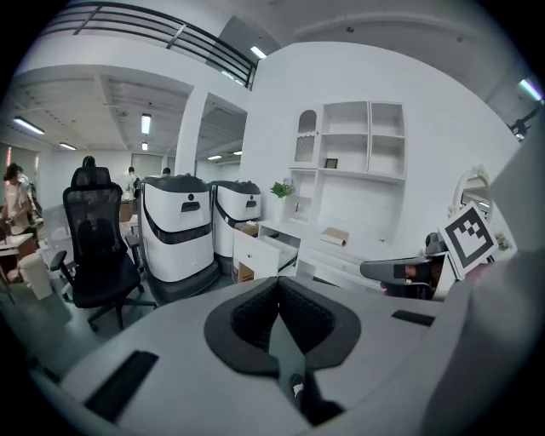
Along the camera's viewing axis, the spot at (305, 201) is 121 centimetres out.
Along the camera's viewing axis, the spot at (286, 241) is 119 centimetres out.
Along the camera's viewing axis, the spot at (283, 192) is 101 centimetres out.
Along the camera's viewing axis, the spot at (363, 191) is 105 centimetres out.
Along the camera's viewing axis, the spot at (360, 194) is 106 centimetres out.
